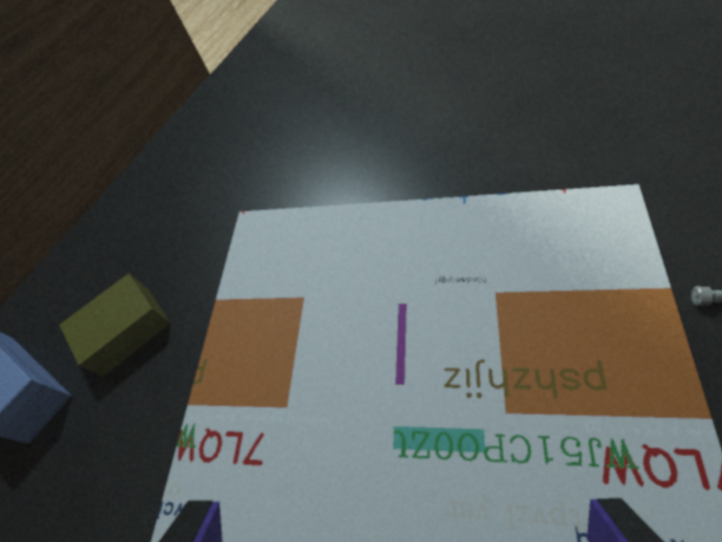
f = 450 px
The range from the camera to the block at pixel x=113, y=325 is 21.7 centimetres.
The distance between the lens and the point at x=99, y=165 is 55.4 centimetres.
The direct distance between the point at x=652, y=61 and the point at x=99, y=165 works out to 56.9 centimetres.
